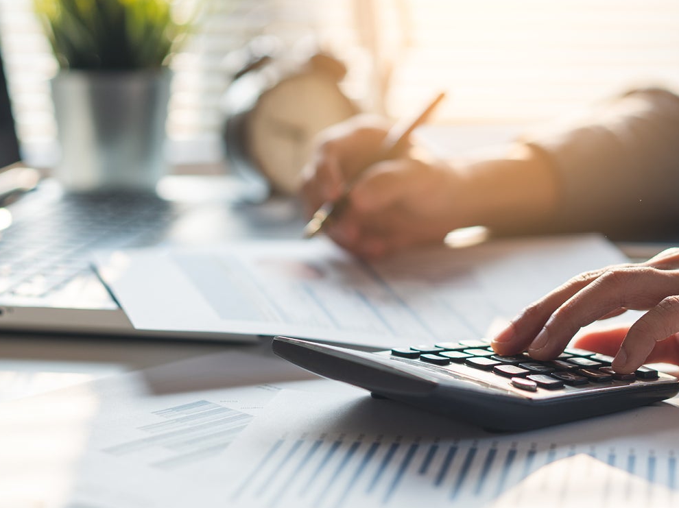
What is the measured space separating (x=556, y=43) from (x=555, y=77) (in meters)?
0.06

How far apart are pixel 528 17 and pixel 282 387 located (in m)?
1.27

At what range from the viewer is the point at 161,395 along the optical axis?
492 millimetres

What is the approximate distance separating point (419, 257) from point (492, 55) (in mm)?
906

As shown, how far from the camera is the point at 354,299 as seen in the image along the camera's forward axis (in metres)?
0.65

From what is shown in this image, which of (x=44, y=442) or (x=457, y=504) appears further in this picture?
(x=44, y=442)

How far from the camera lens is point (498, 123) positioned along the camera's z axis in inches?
64.2

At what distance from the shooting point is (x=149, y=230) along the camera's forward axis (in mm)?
922

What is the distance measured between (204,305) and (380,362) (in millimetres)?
212

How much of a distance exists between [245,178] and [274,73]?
138mm

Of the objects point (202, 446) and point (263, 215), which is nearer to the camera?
point (202, 446)

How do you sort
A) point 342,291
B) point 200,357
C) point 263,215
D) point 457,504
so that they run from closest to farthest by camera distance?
1. point 457,504
2. point 200,357
3. point 342,291
4. point 263,215

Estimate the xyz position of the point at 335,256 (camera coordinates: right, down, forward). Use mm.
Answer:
(-3, 2, 793)

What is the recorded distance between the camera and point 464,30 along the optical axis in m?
1.61

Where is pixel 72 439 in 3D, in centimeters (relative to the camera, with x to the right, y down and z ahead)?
(-12, 8, 43)

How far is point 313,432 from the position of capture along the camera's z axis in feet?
1.40

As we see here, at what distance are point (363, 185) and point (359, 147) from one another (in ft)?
0.30

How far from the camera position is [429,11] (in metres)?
1.61

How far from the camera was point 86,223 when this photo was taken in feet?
3.05

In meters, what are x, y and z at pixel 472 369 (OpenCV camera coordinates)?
(0.06, 0.06, 0.45)

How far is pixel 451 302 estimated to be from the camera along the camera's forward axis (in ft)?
2.13

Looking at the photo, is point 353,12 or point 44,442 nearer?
point 44,442

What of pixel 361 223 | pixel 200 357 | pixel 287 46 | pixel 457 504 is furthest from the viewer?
pixel 287 46
